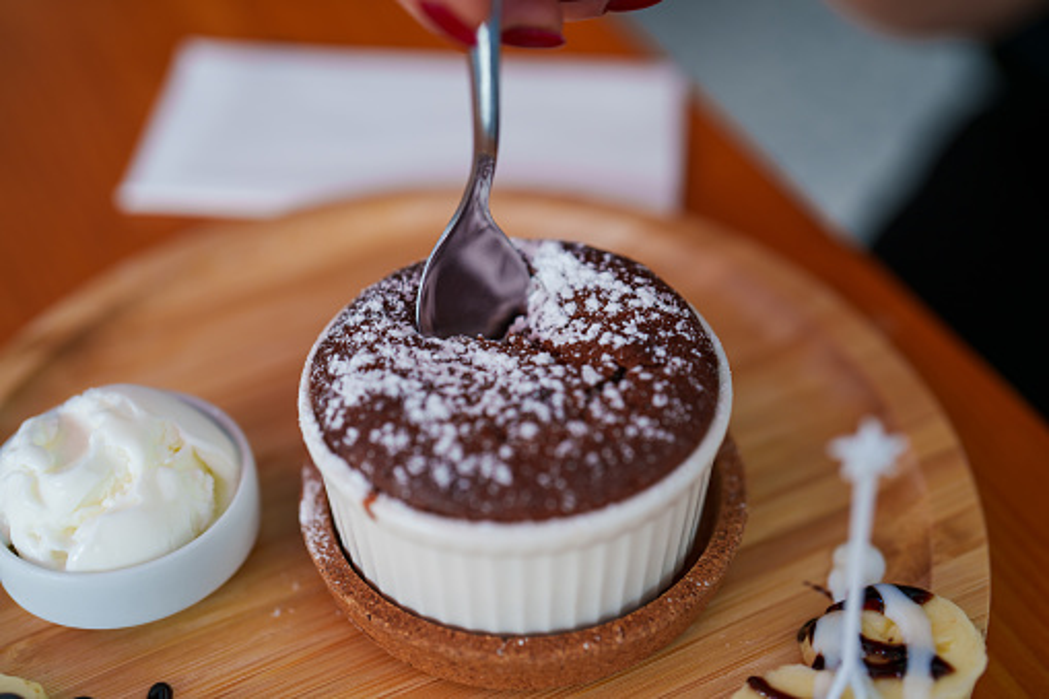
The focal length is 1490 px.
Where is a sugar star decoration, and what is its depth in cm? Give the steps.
Pixel: (866, 450)
Endpoints: (833, 456), (905, 440)
Size in the image = √((905 − 833)² + (456 − 440)²) = 74 px
Actual size ≈ 1.4 cm
Depth = focal length × actual size ÷ size in the image = 1490 × 1.4 ÷ 74 = 28.2 cm
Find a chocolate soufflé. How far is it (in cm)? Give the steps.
Pixel: (522, 444)
Endpoints: (324, 481), (728, 407)
Size in the image = √((728 − 324)² + (481 − 407)²) = 411 px
Actual size ≈ 8.7 cm
Depth = focal length × actual size ÷ size in the image = 1490 × 8.7 ÷ 411 = 31.5 cm
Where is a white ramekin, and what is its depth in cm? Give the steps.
Pixel: (526, 549)
Endpoints: (345, 545), (695, 533)
Size in the image = √((695 − 345)² + (545 − 533)²) = 350 px
Actual size ≈ 7.4 cm
Depth = focal length × actual size ÷ size in the image = 1490 × 7.4 ÷ 350 = 31.5 cm
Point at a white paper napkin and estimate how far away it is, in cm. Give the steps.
Pixel: (398, 130)
Endpoints: (147, 130), (683, 122)
Size in the image = √((683 − 147)² + (130 − 122)²) = 536 px
Actual size ≈ 18.5 cm
Depth = focal length × actual size ÷ size in the image = 1490 × 18.5 ÷ 536 = 51.4 cm
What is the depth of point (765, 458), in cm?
38.4
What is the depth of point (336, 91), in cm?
53.4
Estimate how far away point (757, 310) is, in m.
0.425
